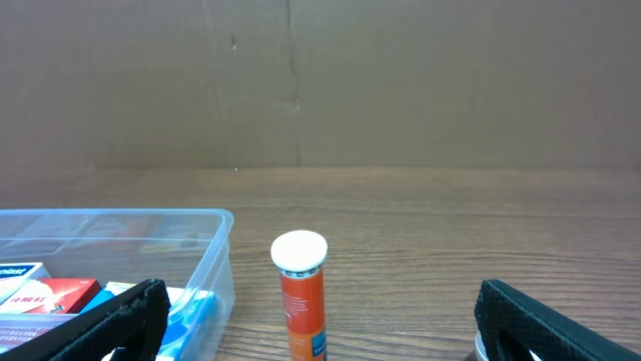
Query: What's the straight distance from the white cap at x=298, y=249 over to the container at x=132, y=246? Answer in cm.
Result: Somewhere around 23.6 cm.
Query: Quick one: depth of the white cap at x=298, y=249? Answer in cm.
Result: About 19.7 cm from the camera.
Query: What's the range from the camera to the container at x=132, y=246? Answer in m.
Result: Looks like 0.341 m.
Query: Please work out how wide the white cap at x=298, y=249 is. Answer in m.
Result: 0.033 m
